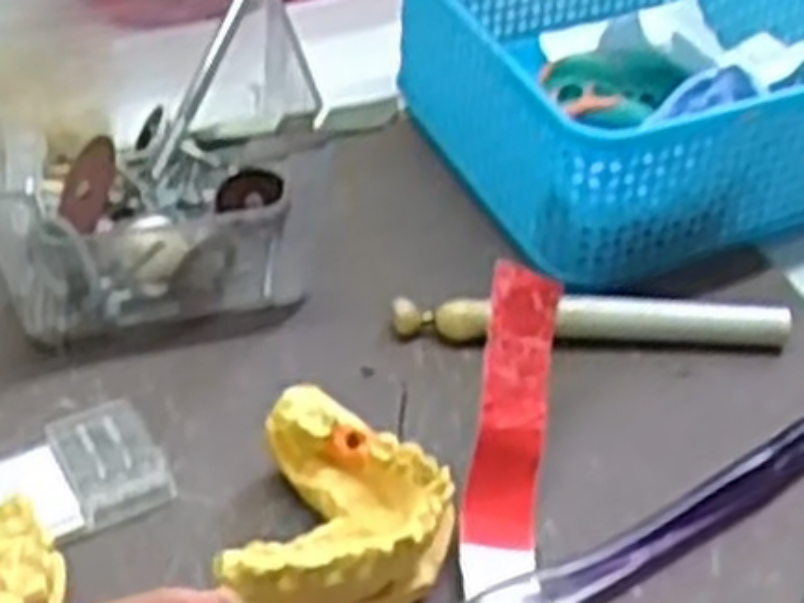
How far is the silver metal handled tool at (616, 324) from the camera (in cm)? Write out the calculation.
Edges: (391, 317), (792, 324)
True span parallel to the image plane ≈ 12.0 cm
Apparent span = √((792 - 391)² + (324 - 317)²) = 401 px
Focal length ≈ 1430 px
Depth = focal length · true span / apparent span = 1430 · 12.0 / 401 = 42.8 cm
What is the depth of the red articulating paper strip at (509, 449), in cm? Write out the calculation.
Edges: (522, 264), (494, 583)
True span parallel to the image plane ≈ 8.4 cm
Apparent span = √((522 - 494)² + (583 - 264)²) = 320 px
Depth = focal length · true span / apparent span = 1430 · 8.4 / 320 = 37.5 cm
